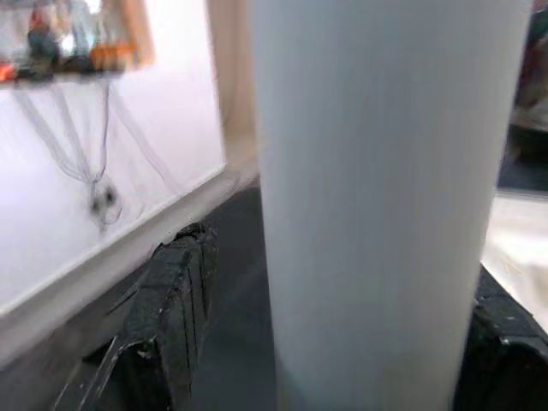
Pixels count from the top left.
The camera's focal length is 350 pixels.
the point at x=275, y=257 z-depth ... 6 cm
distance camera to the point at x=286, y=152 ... 5 cm
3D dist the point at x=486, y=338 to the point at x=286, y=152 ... 5 cm
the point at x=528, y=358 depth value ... 6 cm
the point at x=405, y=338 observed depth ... 6 cm
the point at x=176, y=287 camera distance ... 7 cm
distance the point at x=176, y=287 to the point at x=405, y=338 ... 4 cm
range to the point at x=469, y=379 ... 7 cm
